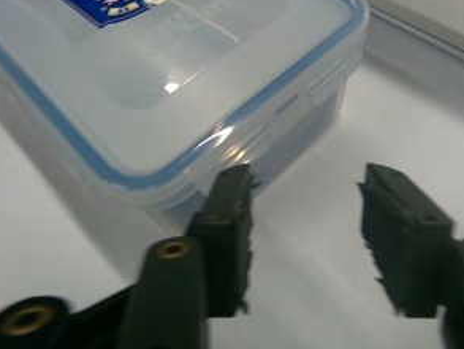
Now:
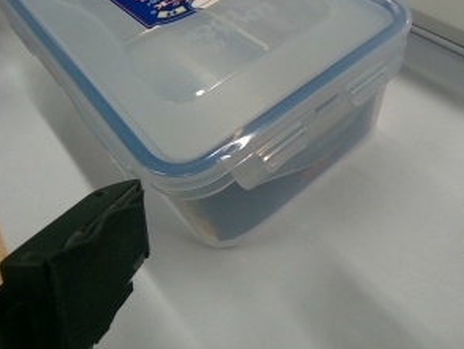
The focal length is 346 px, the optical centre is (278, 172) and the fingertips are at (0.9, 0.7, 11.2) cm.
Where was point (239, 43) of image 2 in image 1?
[196, 44]
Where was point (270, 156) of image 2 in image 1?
[232, 162]
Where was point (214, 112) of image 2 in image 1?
[175, 121]
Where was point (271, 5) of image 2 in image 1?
[228, 0]
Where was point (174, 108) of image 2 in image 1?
[133, 117]
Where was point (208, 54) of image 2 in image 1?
[165, 56]
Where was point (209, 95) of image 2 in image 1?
[169, 102]
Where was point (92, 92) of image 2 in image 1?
[44, 103]
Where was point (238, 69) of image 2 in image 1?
[196, 72]
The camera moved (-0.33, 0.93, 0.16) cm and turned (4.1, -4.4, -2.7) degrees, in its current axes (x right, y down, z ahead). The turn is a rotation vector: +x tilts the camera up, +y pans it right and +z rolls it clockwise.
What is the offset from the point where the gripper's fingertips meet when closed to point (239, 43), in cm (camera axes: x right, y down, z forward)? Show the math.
Match in image 1: (196, 44)
Lens distortion: small
Without the rotation = (196, 44) rotated by (-4.1, 4.4, 2.7) degrees = (230, 70)
Shift in y = 70 - 43 = 27 px
Pixels from centre = 70 - 172 = -102 px
Depth = (focal length × move down - pixels from centre × move ahead) / shift = (346 × 0.93 - (-102) × 0.16) / 27 = (321.78 - (-16.32)) / 27 = 338.1 / 27 = 12.5 cm
Right of the camera = (x - centre x) × depth / focal length = (239 - 278) × 12.5 / 346 = -1.4 cm
Down from the camera = (y - centre y) × depth / focal length = (43 - 172) × 12.5 / 346 = -4.7 cm
Offset = (right, down, depth) - fingertips = (-1.4, -4.7, 12.5) - (0.9, 0.7, 11.2) = (-2.3, -5.4, 1.3) cm
If I closed now, would that point be between the fingertips? no
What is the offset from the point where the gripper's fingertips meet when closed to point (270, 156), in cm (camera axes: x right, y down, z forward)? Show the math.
Match in image 1: (232, 162)
Lens distortion: small
Without the rotation = (232, 162) rotated by (-4.1, 4.4, 2.7) degrees = (259, 185)
Shift in y = 185 - 156 = 29 px
Pixels from centre = 185 - 172 = 13 px
Depth = (focal length × move down - pixels from centre × move ahead) / shift = (346 × 0.93 - 13 × 0.16) / 29 = (321.78 - 2.08) / 29 = 319.7 / 29 = 11.0 cm
Right of the camera = (x - centre x) × depth / focal length = (270 - 278) × 11.0 / 346 = -0.3 cm
Down from the camera = (y - centre y) × depth / focal length = (156 - 172) × 11.0 / 346 = -0.5 cm
Offset = (right, down, depth) - fingertips = (-0.3, -0.5, 11.0) - (0.9, 0.7, 11.2) = (-1.2, -1.2, -0.2) cm
If I closed now, would that point be between the fingertips? maybe
